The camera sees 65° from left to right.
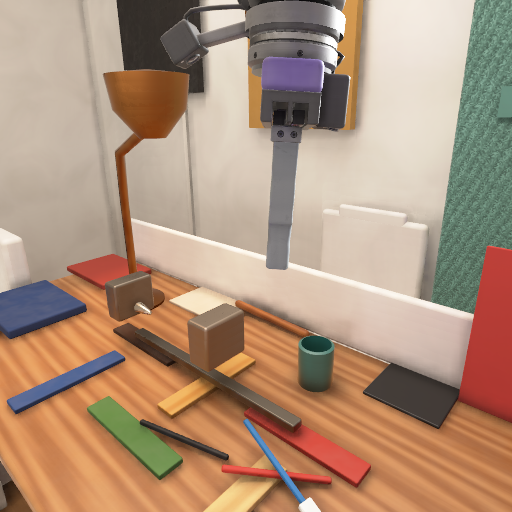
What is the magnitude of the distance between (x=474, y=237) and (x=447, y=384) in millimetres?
573

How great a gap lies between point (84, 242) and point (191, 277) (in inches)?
75.84

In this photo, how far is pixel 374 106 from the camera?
5.017ft

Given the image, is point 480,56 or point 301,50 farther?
point 480,56

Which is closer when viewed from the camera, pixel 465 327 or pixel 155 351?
pixel 465 327

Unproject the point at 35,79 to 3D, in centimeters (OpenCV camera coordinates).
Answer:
(-139.4, -111.5, 253.9)

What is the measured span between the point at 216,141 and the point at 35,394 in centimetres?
159.7

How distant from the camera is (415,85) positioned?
1413mm

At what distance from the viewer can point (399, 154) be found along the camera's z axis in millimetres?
1513

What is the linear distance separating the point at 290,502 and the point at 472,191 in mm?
1031

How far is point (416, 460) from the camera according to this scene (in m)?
0.695

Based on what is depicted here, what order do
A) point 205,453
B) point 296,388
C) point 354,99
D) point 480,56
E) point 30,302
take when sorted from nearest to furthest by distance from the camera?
point 205,453
point 296,388
point 480,56
point 30,302
point 354,99

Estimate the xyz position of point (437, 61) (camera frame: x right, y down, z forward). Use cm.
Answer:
(60.9, -65.2, 134.8)

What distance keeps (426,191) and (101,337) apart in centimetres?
120.9

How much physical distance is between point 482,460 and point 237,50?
1.849 m

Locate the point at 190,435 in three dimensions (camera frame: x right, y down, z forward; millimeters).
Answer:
(-123, 338, 756)

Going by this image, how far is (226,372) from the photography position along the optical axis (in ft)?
3.014

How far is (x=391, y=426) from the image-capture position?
0.771 meters

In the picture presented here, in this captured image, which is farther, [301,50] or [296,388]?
[296,388]

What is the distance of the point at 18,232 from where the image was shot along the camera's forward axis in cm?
265.6

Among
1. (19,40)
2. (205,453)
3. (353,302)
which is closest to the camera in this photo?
(205,453)

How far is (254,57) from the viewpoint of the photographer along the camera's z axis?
0.897 ft

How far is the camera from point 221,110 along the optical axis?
81.20 inches
